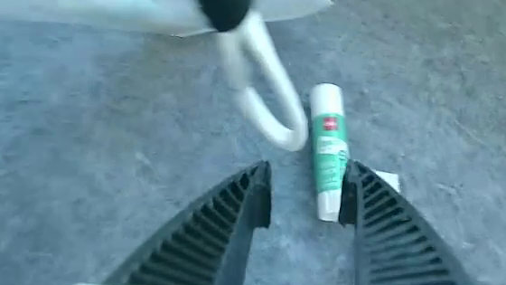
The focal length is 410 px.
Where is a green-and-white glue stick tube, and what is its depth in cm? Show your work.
Pixel: (327, 145)
Endpoints: (327, 83), (334, 222)
Size in the image = √((334 − 327)² + (222 − 83)²) = 139 px
Actual size ≈ 8.4 cm
Depth = focal length × actual size / size in the image = 410 × 8.4 / 139 = 24.8 cm
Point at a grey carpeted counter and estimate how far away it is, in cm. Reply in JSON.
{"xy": [470, 58], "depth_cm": 28.1}
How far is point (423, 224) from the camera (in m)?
0.096
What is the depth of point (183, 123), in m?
0.263
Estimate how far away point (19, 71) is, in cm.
28.9
